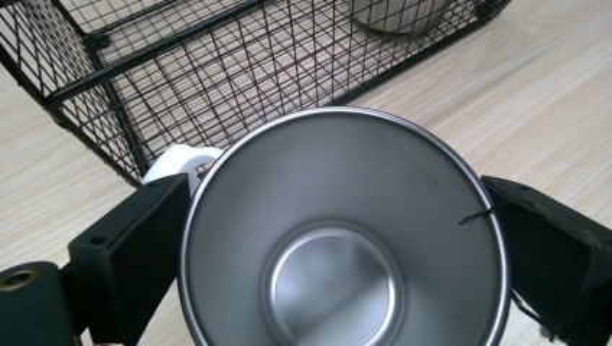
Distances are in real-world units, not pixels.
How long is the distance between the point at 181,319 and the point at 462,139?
210 millimetres

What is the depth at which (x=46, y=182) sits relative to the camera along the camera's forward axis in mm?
220

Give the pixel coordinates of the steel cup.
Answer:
(344, 238)

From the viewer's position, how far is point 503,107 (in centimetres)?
22.7

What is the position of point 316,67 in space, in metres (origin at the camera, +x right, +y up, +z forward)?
(0.009, 0.085, 0.251)

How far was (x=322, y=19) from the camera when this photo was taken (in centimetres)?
28.2

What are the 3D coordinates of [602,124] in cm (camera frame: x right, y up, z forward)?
(20.5, 3.4, 21.6)

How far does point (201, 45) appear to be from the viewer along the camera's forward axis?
279 mm

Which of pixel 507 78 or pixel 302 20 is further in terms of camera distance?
pixel 302 20

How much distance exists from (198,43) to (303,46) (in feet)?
0.32

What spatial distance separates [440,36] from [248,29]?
168 millimetres

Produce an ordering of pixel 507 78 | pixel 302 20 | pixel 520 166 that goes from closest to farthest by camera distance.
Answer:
pixel 520 166
pixel 507 78
pixel 302 20

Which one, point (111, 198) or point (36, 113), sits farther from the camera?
point (36, 113)

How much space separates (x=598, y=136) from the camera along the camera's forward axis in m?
0.21

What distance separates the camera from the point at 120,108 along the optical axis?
0.24m

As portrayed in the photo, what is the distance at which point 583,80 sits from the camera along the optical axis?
0.23m

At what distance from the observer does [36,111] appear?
25.4cm

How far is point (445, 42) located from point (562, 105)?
0.10 meters
